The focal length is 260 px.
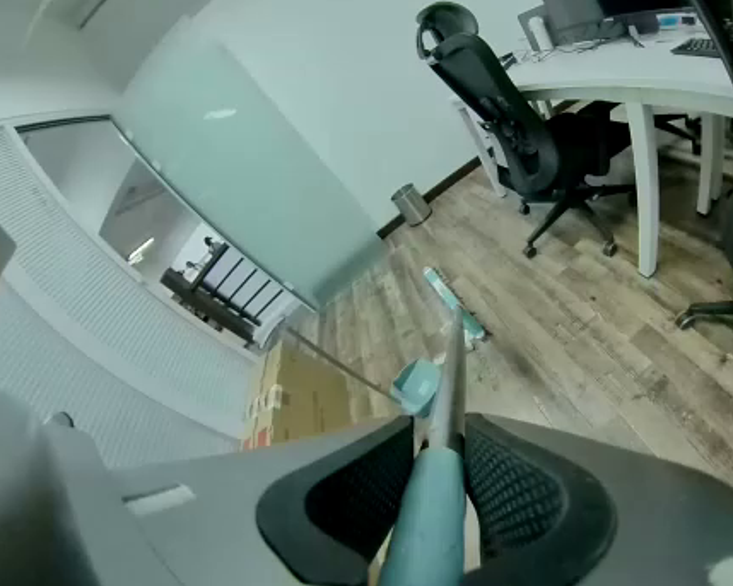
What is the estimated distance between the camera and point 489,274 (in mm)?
1225

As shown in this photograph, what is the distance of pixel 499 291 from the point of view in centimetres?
111.8

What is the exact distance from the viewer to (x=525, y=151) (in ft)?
2.509

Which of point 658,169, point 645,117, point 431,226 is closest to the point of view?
point 645,117

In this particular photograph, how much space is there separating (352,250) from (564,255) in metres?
1.593

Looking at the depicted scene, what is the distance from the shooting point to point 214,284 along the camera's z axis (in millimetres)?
2755

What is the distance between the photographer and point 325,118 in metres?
1.840

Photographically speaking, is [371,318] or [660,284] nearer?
[660,284]

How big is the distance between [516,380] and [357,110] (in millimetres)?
2131

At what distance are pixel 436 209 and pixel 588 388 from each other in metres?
1.816

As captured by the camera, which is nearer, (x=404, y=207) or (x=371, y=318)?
(x=371, y=318)

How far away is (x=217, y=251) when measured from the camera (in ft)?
8.231

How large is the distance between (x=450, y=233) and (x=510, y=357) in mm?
1073

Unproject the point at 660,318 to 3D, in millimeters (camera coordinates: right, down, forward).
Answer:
(970, 95, 507)

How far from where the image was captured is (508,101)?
59.2cm

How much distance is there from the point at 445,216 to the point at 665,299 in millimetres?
1600

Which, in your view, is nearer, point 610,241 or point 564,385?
point 564,385

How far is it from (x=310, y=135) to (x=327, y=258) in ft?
3.253

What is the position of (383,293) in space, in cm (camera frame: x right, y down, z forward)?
(11.7, 0.0, 182.8)

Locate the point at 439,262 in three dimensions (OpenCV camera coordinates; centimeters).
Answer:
(46.1, -19.9, 158.9)

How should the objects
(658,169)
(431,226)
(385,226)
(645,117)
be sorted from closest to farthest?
1. (645,117)
2. (658,169)
3. (431,226)
4. (385,226)

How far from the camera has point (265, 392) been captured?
113.0 centimetres

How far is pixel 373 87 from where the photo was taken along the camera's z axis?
1.725 metres
